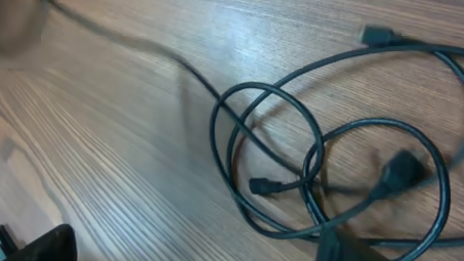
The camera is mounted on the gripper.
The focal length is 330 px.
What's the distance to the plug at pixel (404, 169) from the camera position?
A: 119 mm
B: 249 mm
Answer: B
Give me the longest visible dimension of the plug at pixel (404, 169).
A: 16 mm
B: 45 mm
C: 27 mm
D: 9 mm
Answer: B
